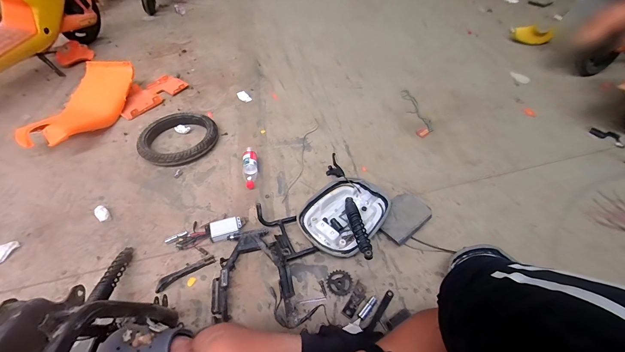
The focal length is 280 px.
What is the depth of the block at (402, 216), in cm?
102.9
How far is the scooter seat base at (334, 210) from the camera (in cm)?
107.5
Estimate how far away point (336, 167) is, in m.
1.273
